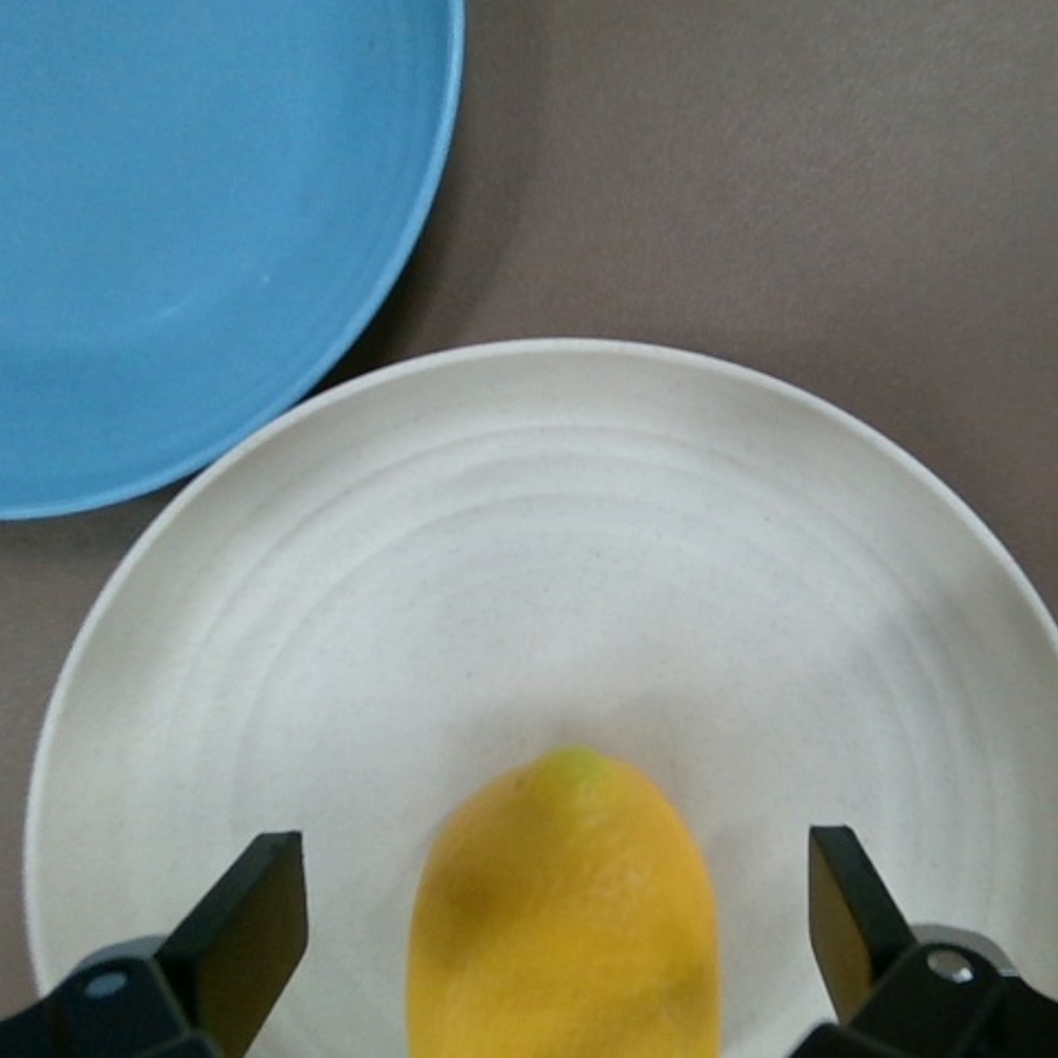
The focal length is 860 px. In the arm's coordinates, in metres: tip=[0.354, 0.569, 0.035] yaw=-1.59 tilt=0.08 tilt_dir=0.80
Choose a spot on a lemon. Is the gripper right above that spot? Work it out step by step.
Lemon: pixel (567, 907)
Where the gripper would land: (557, 842)
Offset right in the image ≈ 0.004 m
Offset up in the image ≈ -0.005 m
Image right, in the arm's axes = (cos(yaw), sin(yaw)) = (cos(-1.59), sin(-1.59)) = (-0.019, -1.000)
Image up, in the arm's axes = (-sin(yaw), cos(yaw)) = (1.000, -0.019)
Move = offset right * image right + offset up * image up = 0.004 * (-0.019, -1.000) + (-0.005) * (1.000, -0.019) = (-0.005, -0.004) m
Goal = tip + move = (0.354, 0.569) + (-0.005, -0.004) = (0.349, 0.565) m
Distance to move = sqrt((-0.005)^2 + (-0.004)^2) = 0.006 m
Lined up (within 0.02 m)? 0.006 < 0.02, so yes
